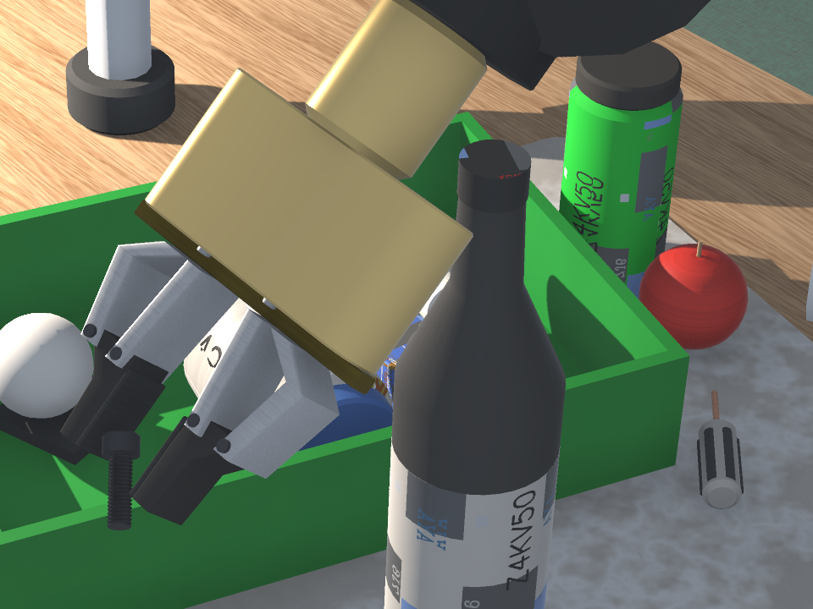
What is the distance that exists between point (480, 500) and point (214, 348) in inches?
9.66

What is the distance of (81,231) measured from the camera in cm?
138.4

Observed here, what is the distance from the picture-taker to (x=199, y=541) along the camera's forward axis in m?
1.20

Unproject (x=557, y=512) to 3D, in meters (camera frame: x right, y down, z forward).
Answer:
(0.080, 0.110, 1.293)

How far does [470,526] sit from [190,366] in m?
0.26

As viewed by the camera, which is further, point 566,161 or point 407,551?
point 566,161

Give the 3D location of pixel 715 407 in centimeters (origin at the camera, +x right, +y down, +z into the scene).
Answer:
(17.0, 5.7, 135.0)

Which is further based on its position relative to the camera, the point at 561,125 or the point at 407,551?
the point at 561,125

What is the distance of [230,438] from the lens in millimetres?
760

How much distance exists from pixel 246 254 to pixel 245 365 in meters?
0.04

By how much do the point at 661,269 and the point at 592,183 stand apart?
0.206ft

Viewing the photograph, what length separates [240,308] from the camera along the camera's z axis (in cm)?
127.6

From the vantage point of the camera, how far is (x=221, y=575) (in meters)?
1.22

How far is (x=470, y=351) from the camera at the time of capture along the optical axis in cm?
104.5

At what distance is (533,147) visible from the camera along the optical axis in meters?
1.58

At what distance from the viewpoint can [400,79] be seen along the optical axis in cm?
76.4

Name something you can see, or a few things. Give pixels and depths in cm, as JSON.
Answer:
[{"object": "bottle", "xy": [477, 416], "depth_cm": 105.1}, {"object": "ball", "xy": [43, 365], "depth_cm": 128.7}]

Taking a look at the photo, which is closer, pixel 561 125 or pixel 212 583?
pixel 212 583
